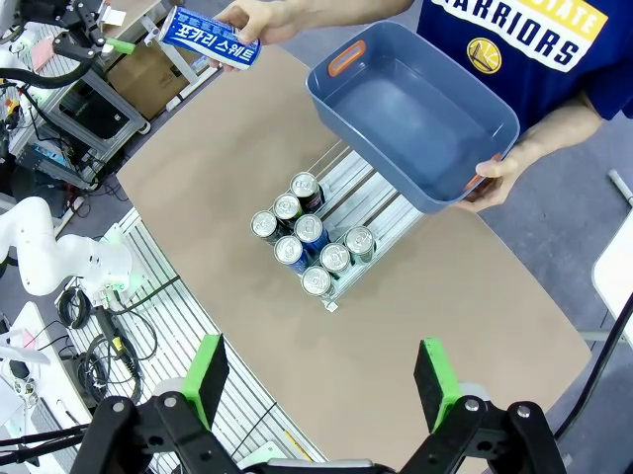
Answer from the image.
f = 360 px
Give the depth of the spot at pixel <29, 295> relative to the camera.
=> about 1923 mm
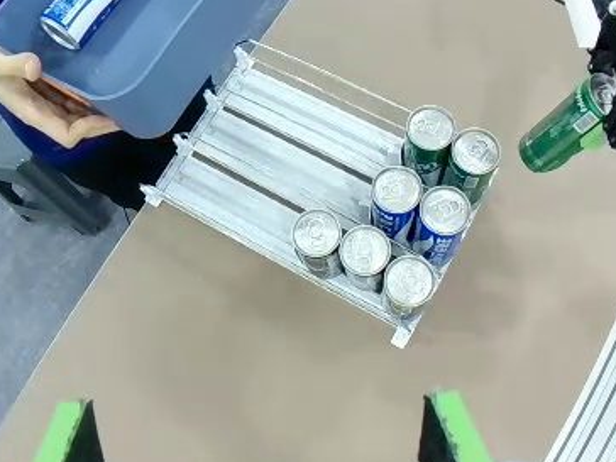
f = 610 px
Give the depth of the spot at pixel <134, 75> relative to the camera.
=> about 576 mm
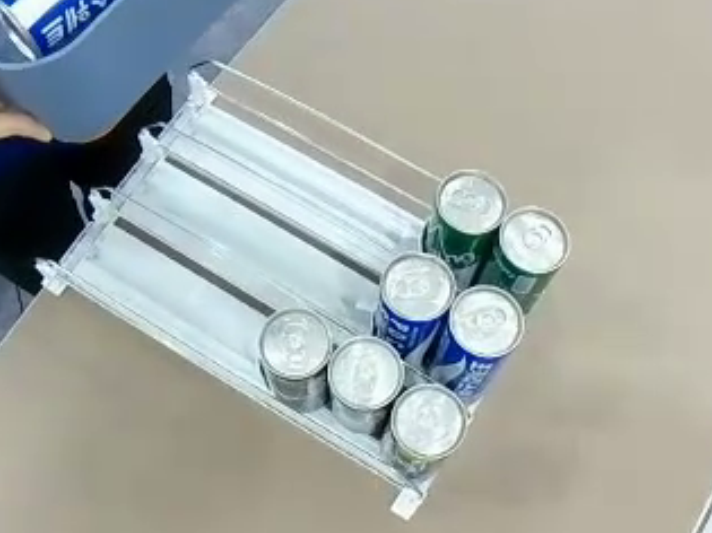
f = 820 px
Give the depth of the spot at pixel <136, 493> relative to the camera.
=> about 629 mm
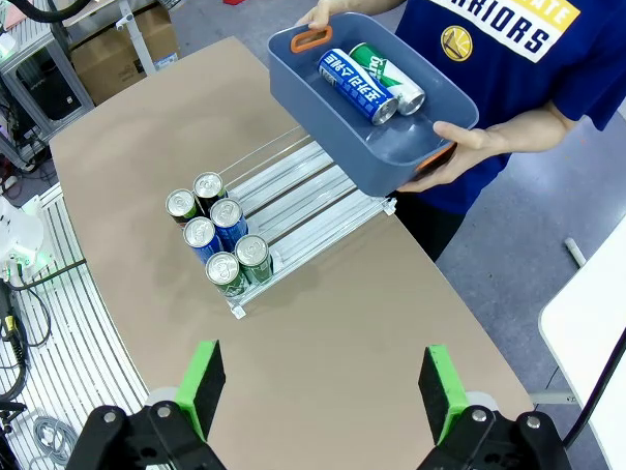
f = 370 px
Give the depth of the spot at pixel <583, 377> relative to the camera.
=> about 636 mm
